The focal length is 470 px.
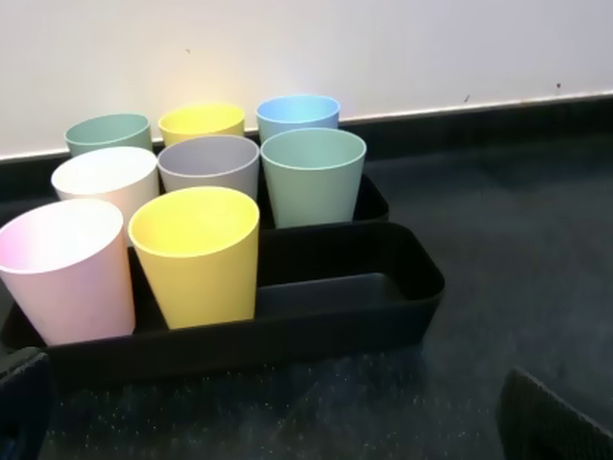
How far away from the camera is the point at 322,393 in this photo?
0.278 meters

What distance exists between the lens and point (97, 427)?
0.829ft

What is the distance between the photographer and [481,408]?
10.66 inches

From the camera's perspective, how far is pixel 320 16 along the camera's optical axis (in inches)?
19.95

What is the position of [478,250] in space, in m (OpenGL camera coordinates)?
(0.142, -0.017, -0.409)

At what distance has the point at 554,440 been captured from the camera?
0.084 metres

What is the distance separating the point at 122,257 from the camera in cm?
27.9

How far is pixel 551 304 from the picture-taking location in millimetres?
349

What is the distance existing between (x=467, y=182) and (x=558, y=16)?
8.60 inches

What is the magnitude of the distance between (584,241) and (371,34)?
29.5 cm

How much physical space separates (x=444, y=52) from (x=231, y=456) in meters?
0.485

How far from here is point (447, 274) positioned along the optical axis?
0.378m

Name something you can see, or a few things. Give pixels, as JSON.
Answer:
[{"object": "tray", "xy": [413, 302]}]

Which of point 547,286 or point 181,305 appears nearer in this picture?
point 181,305

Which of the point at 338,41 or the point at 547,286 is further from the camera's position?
the point at 338,41

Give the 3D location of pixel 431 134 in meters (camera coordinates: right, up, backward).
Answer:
(0.145, 0.113, -0.578)

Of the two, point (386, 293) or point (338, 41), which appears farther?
point (338, 41)

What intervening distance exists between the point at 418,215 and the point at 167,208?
0.826 ft
